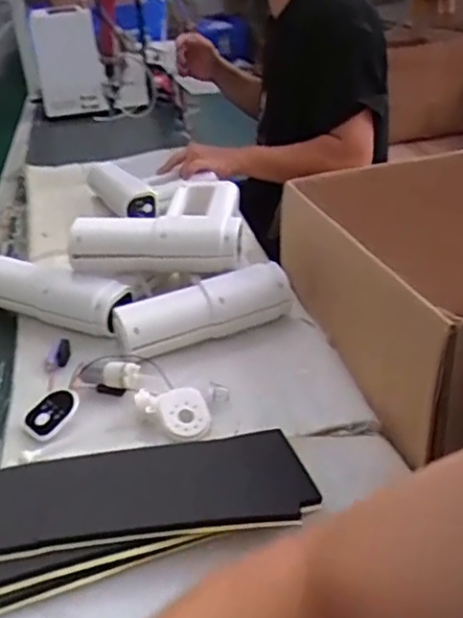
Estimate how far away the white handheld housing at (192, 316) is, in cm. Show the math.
Edges: (116, 337), (289, 283)
Actual span ≈ 21.4 cm
Span in the image = √((289 − 116)² + (337 − 283)²) = 181 px
Focal length ≈ 640 px
Distance from the camera = focal length × actual span ÷ span in the image = 640 × 21.4 ÷ 181 = 75.7 cm
